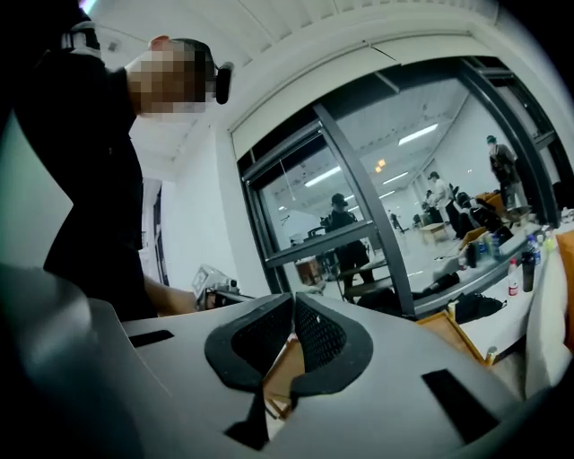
the point at column 265, row 271 vs the point at column 279, row 226 nearer	the point at column 265, row 271
camera range to the point at column 281, row 224	50.7in
the point at column 376, row 207 depth from viewpoint	26.4in
